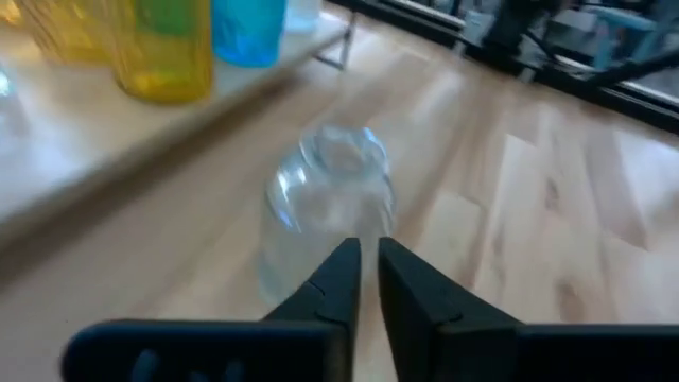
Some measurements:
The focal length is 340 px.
(1) is the spot at pixel (497,21) further away than 97 cm from cam
Write 1 for yes and 0 for no.
Solution: 0
(2) What depth would a depth sensor at the camera report for the spot at pixel (390,97)? Round it. Reply in plain English.
Solution: I'd estimate 39 cm.
(3) Could you tell me how far apart the spot at pixel (91,187) and the spot at pixel (56,37) really are? Round it. Reply in plain English.
Solution: ~12 cm
